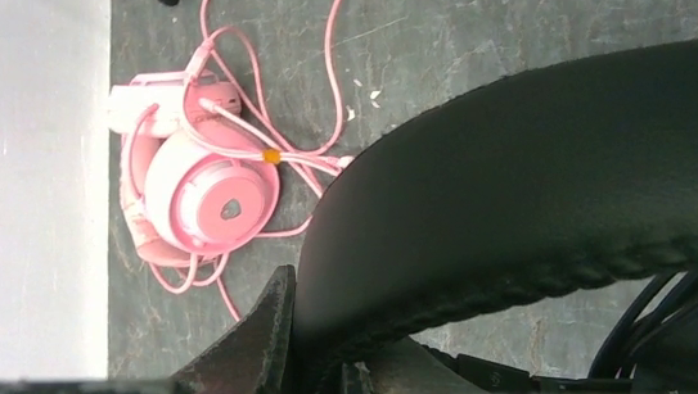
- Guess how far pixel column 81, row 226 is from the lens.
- 65.5 centimetres.
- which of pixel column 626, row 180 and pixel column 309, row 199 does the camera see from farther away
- Pixel column 309, row 199.
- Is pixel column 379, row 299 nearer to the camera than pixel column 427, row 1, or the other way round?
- Pixel column 379, row 299.
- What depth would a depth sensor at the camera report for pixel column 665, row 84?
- 6.9 centimetres.
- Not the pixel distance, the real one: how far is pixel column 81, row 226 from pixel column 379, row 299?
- 66.2 centimetres.
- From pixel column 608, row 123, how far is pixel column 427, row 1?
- 30.6 centimetres.
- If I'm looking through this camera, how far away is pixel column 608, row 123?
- 7.0 centimetres.
